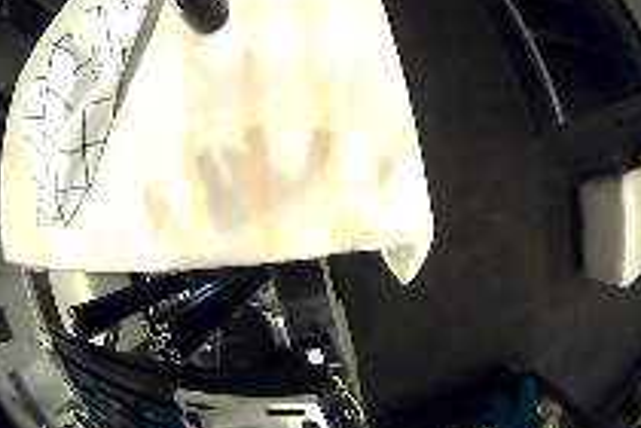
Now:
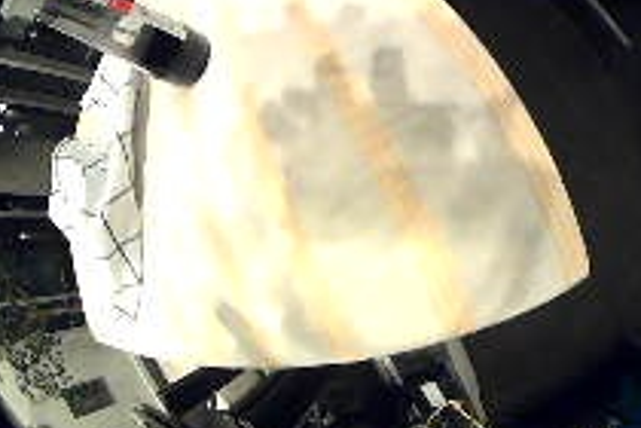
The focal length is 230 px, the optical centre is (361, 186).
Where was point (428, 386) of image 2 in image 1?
[313, 351]
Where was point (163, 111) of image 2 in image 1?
[167, 44]
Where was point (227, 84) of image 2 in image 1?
[236, 45]
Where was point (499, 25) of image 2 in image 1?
[455, 70]
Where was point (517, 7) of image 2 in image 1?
[478, 61]
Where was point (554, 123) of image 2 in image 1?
[469, 164]
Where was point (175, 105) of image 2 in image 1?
[183, 44]
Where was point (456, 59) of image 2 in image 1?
[387, 89]
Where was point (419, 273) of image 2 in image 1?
[329, 202]
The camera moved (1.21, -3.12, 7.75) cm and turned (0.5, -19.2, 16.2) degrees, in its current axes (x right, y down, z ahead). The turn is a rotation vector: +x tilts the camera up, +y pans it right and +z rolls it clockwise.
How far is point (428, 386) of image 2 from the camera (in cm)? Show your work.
In image 1: (313, 351)
Lens distortion: too large to triangulate
Depth by eye ≈ 38.1 cm
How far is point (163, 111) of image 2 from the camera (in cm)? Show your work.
In image 1: (167, 44)
Lens distortion: too large to triangulate
Depth by eye ≈ 19.4 cm
